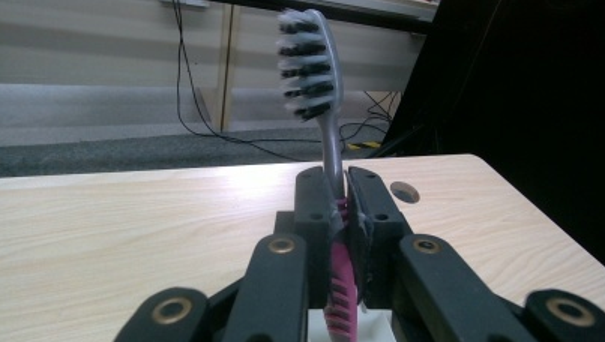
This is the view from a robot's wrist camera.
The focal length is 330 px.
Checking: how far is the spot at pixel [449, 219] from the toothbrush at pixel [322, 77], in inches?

around 18.0 in

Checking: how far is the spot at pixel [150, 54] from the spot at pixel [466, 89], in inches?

around 49.8 in

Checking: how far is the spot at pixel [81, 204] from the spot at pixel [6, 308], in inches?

around 4.7 in

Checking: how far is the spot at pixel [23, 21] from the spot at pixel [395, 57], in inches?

around 60.5 in

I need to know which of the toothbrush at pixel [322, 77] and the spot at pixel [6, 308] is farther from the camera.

the spot at pixel [6, 308]

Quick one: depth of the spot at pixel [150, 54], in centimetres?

around 124.3 cm

